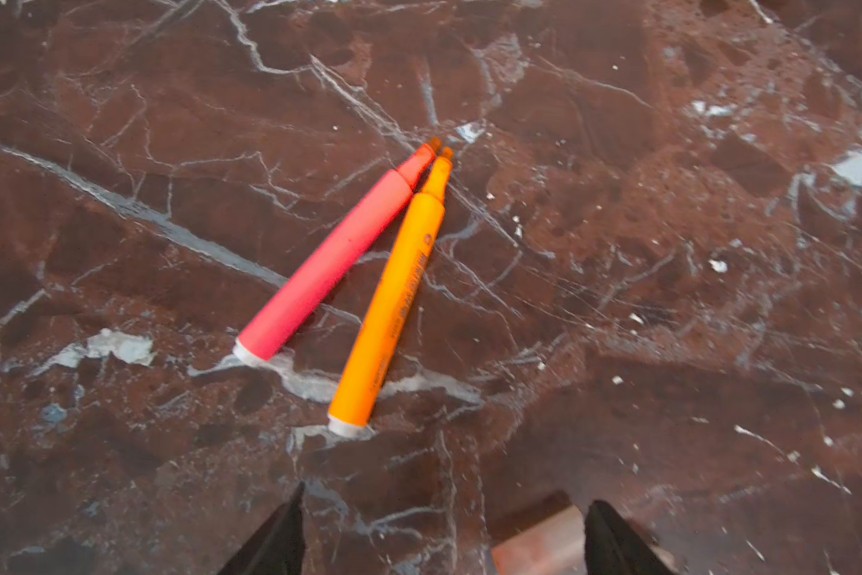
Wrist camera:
The orange pen located at column 374, row 347 is located 81 millimetres from the end effector's fingertips.
For the TCP to aim directly at the pink pen located at column 321, row 271, the required in-plane correction is 49 millimetres to the left and 18 millimetres up.
The remaining forward travel before the fingers are even with the pink pen located at column 321, row 271 is 98 millimetres.
